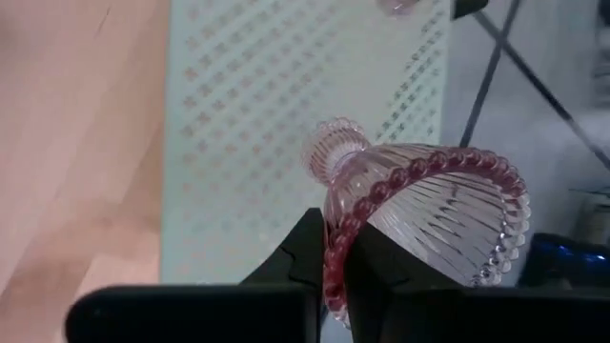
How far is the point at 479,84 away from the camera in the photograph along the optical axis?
1759mm

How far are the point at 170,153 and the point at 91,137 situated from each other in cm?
14.3

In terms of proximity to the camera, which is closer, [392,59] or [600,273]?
[392,59]

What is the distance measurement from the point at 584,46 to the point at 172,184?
310.4 cm

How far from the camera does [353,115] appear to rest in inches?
8.43

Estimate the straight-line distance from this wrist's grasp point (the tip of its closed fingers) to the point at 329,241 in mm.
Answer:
25

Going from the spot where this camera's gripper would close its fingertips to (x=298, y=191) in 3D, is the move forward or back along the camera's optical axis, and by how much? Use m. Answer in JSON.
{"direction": "forward", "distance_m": 0.091}

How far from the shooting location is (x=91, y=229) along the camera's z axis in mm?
267

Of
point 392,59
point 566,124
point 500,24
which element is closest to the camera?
point 392,59

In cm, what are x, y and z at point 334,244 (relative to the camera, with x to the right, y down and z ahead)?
(0.8, 2.0, 8.3)

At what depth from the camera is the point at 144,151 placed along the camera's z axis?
0.278m

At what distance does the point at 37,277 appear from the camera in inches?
10.00

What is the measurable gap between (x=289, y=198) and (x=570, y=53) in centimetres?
285.6

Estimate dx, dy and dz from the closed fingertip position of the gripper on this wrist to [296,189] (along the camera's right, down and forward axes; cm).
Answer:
(-1.5, -0.6, 9.0)

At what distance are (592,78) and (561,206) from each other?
1.011 m

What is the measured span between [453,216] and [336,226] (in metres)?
0.065

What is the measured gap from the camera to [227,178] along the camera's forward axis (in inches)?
6.98

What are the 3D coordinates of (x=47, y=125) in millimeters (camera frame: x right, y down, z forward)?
(-205, -36, 244)

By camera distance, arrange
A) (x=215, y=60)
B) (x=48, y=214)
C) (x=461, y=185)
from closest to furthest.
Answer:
(x=461, y=185) → (x=215, y=60) → (x=48, y=214)

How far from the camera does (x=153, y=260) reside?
29.3 cm

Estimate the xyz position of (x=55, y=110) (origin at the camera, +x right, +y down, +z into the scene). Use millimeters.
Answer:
(-199, -48, 246)

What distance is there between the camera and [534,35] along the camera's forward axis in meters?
1.935

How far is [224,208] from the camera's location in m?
0.179

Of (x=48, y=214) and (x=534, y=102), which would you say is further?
(x=534, y=102)

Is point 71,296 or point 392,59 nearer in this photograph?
point 392,59

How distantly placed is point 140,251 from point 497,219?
0.949ft

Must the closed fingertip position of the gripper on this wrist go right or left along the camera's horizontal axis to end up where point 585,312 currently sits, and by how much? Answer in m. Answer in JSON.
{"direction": "right", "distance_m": 0.021}
